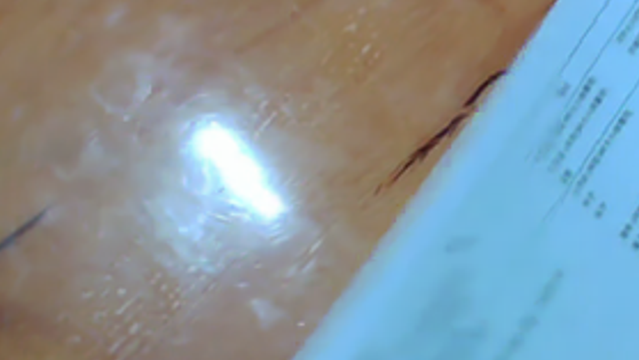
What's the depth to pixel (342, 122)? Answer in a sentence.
Its depth is about 32.6cm.

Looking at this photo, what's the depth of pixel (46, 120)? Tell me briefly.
Roughly 32.3cm from the viewpoint.

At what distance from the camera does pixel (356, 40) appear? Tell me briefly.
33.0cm.

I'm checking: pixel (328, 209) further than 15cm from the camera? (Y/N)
Y

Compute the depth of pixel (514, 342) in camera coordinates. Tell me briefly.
31.6cm from the camera.

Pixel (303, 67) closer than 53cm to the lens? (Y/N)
Y

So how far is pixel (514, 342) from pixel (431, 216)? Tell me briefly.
Roughly 4.7cm in a straight line.

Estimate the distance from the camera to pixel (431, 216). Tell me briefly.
Depth: 32.2cm.

